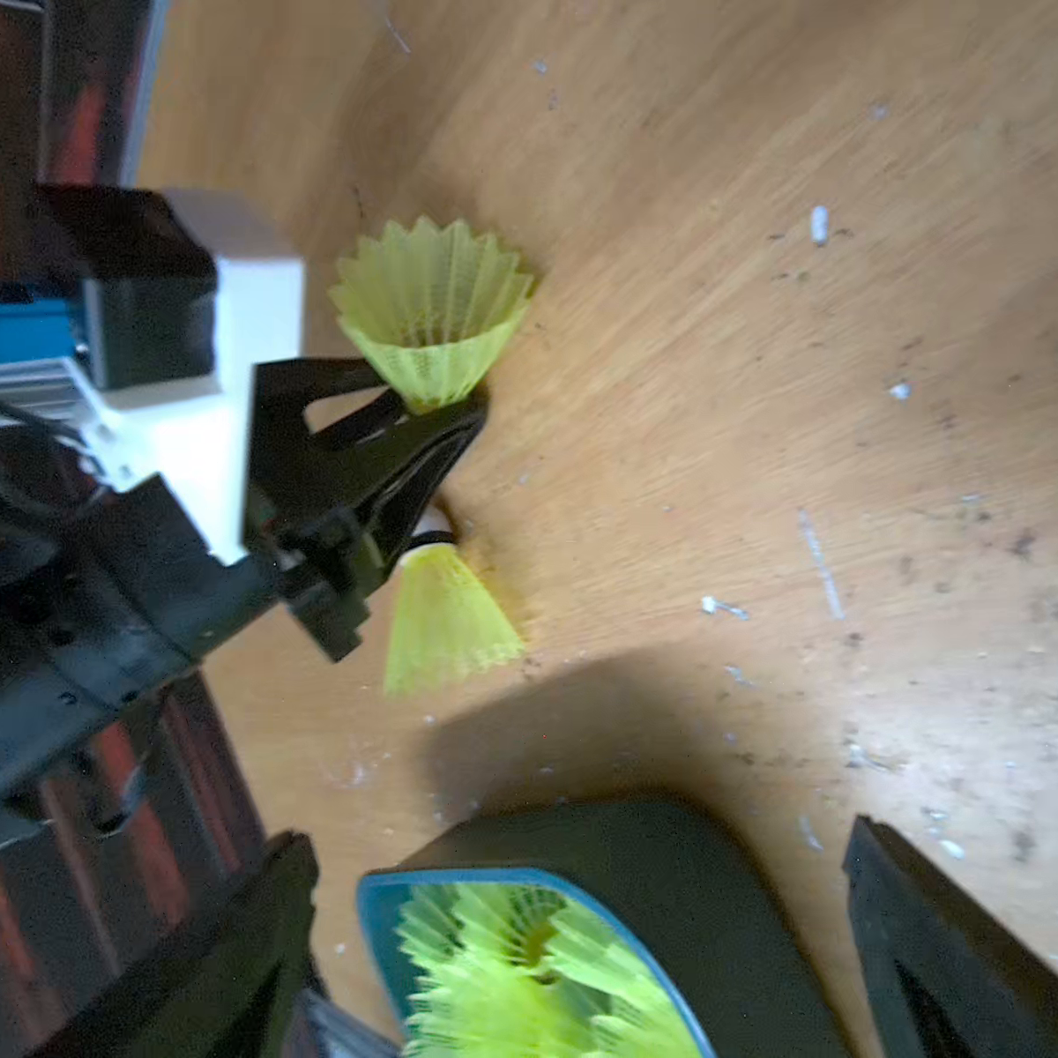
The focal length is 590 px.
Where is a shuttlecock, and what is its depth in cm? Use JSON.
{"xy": [428, 299], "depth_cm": 22.8}
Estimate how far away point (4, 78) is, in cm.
41.2
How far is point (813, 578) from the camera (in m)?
0.175
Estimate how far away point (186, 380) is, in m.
0.148
